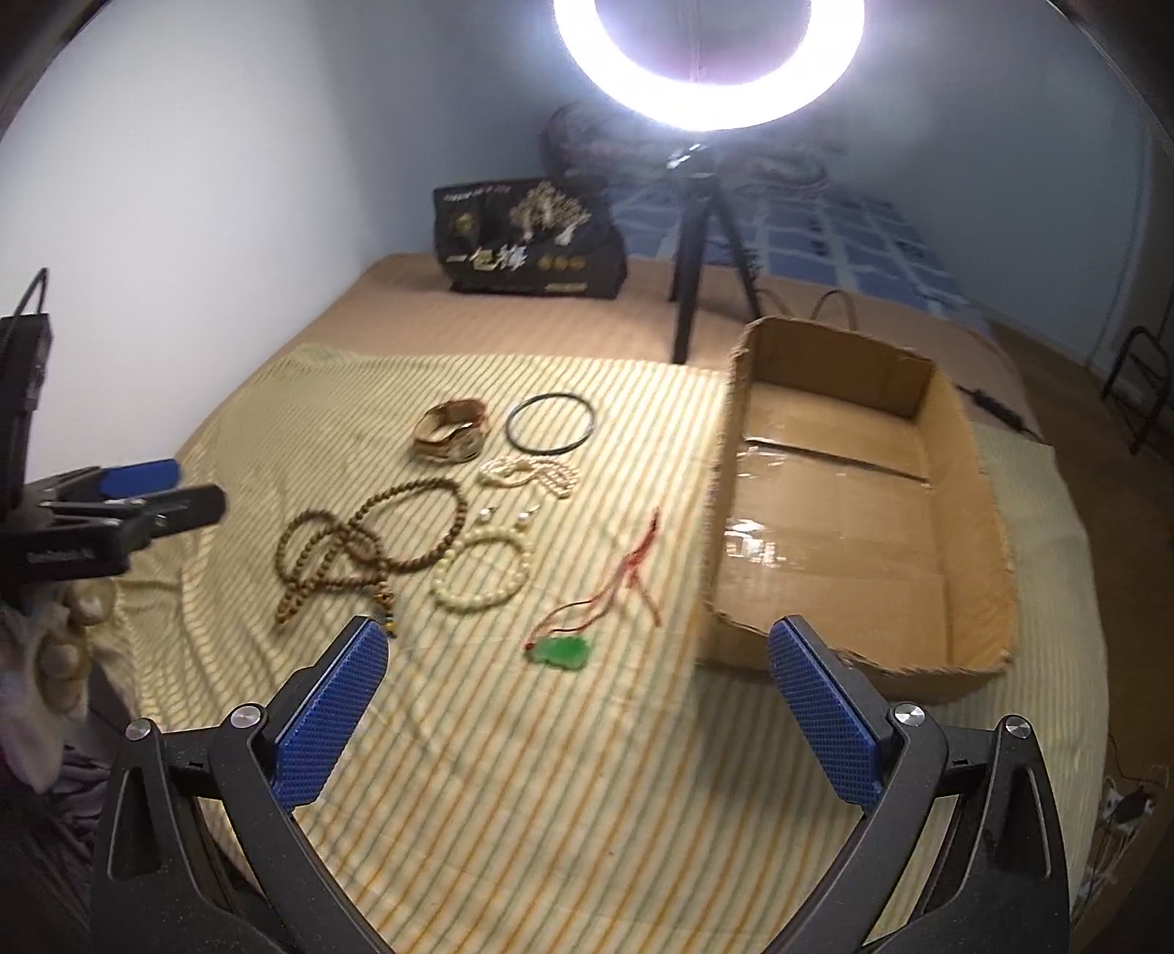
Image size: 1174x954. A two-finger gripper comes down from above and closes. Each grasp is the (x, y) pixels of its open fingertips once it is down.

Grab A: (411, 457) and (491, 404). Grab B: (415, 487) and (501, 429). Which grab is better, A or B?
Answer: A

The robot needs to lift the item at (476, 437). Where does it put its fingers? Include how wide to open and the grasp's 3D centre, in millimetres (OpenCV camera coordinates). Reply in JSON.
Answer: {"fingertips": [[405, 451], [501, 412]], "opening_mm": 83, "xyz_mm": [-98, -44, 346]}

